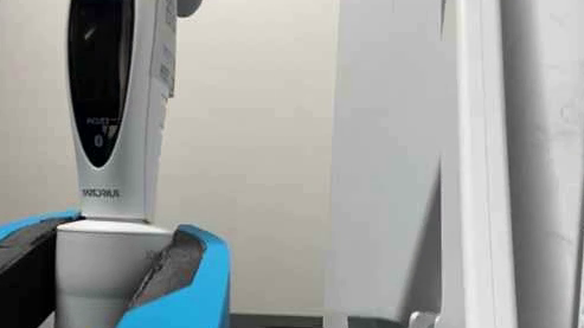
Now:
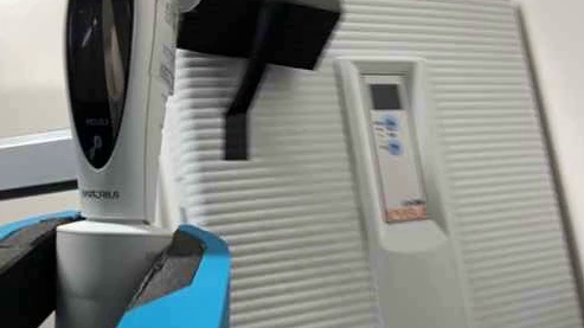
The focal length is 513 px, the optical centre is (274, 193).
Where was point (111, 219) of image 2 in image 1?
moved
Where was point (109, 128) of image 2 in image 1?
moved
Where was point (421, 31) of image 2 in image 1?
out of view
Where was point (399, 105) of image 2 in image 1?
out of view
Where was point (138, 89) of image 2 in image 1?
moved
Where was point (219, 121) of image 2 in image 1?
out of view
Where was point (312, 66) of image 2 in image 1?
out of view
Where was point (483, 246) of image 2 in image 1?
out of view
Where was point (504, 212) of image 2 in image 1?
out of view
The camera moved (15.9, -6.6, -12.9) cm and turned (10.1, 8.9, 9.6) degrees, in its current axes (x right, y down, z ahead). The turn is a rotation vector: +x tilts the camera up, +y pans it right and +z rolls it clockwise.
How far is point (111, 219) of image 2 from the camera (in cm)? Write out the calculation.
In image 1: it moved, so can't triangulate
Estimated depth ≈ 12.6 cm
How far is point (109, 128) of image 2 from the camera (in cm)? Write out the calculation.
In image 1: it moved, so can't triangulate
Estimated depth ≈ 12.2 cm
